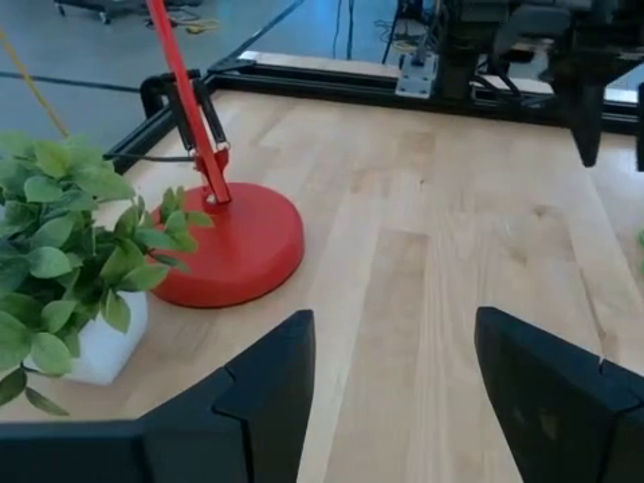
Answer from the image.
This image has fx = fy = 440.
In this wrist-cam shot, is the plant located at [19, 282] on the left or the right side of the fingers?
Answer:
left
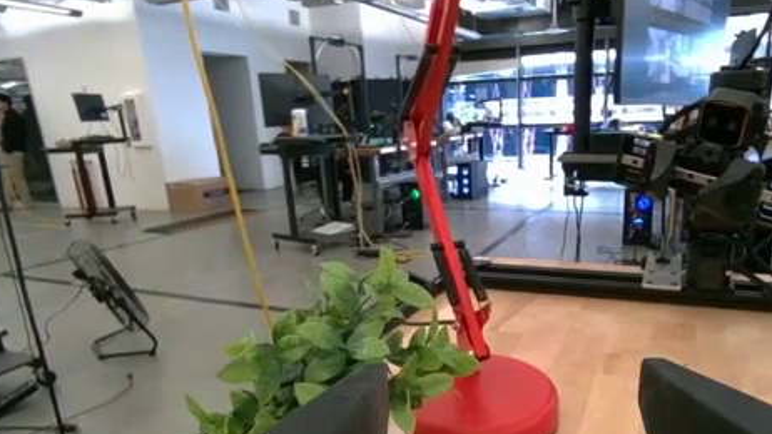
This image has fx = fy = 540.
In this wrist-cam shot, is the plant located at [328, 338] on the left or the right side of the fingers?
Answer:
left
